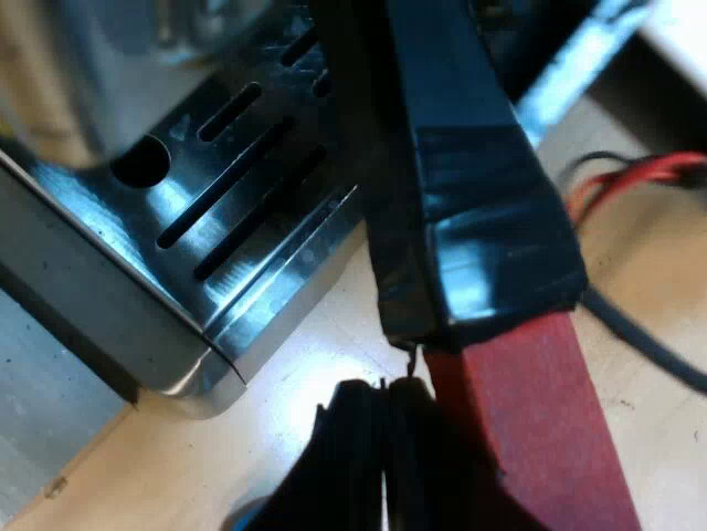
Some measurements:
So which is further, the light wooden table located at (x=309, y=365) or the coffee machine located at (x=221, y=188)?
the light wooden table
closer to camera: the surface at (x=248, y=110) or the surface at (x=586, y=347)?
the surface at (x=248, y=110)
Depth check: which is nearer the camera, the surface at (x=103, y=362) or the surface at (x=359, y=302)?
the surface at (x=103, y=362)
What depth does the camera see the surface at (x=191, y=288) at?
around 220 mm
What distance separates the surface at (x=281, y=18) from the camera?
around 248 mm
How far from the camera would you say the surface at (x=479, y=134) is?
around 88 mm
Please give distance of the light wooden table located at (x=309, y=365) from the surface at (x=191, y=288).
around 78 mm
